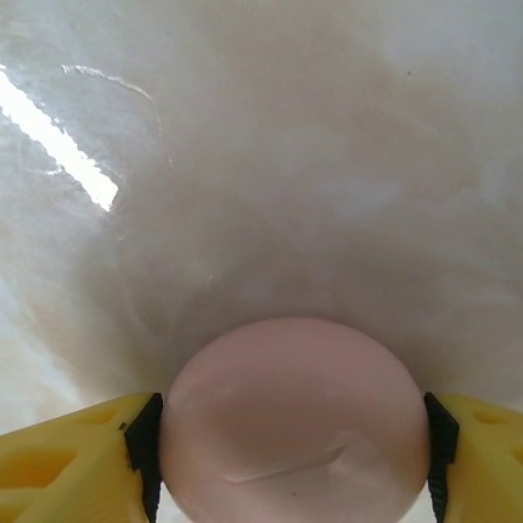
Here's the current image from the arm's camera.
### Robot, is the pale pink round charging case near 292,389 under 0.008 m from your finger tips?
no

